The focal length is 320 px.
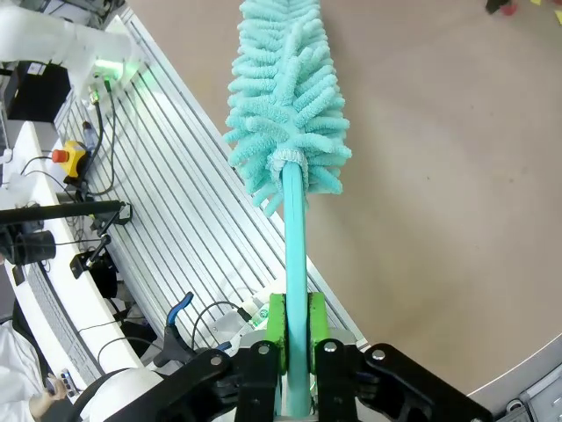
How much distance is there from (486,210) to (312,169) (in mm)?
262

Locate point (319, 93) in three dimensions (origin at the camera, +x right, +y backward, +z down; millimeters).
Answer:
(26, -160, -67)

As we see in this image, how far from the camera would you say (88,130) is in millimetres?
745

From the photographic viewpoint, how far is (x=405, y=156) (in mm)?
346

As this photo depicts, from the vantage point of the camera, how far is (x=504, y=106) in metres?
0.28

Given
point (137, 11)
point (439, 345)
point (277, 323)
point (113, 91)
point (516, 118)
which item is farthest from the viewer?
point (113, 91)

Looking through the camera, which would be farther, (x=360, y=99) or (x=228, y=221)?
(x=228, y=221)

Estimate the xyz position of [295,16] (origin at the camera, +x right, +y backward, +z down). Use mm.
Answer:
(16, -184, -136)

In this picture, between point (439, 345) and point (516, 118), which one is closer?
point (516, 118)

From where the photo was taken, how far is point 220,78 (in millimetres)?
452

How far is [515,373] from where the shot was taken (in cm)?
29.5

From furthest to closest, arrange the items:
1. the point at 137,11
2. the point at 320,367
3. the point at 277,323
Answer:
the point at 137,11 → the point at 277,323 → the point at 320,367

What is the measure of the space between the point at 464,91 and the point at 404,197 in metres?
0.15

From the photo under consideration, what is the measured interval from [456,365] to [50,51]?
90.2cm

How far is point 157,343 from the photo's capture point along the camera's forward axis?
70.8cm

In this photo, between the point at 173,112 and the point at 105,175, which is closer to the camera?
the point at 173,112

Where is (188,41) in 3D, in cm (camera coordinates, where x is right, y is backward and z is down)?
(-13.9, -47.3, -30.1)

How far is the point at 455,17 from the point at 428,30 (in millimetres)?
43

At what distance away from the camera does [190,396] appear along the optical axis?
8.4 cm

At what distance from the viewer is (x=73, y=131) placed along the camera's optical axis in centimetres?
79.5

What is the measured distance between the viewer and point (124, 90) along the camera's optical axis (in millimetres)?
687

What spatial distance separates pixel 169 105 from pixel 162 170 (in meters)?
0.14

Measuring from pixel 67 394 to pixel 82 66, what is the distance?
104.3 centimetres
